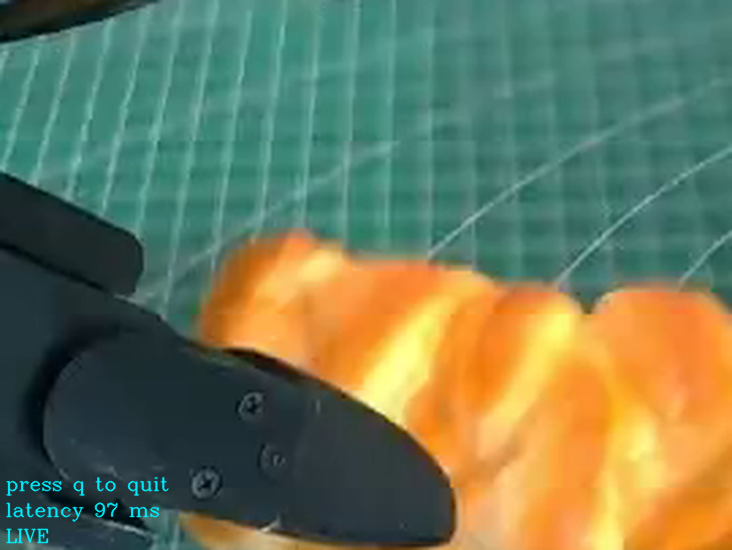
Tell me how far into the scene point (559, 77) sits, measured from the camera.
26.4 cm.

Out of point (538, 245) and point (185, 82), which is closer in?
Point (538, 245).

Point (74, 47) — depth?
28.7 cm.

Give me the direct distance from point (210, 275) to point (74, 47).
9.0 cm.

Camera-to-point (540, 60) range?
26.8 cm.

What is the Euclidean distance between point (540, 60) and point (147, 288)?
11.3 cm.

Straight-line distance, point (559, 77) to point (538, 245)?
5.2 cm.

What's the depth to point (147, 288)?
23.9 cm.

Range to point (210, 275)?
24.0 cm.

